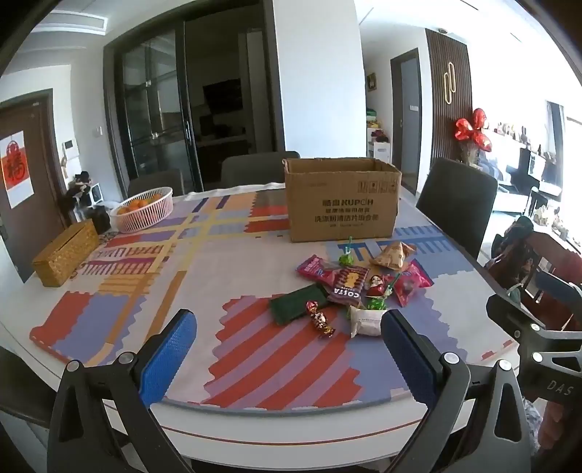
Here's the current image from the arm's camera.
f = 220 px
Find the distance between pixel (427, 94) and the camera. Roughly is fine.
1.8 m
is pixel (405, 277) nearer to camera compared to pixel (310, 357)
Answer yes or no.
no
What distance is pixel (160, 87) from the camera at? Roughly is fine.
1.3 m
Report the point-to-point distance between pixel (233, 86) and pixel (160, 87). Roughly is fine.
0.7 m
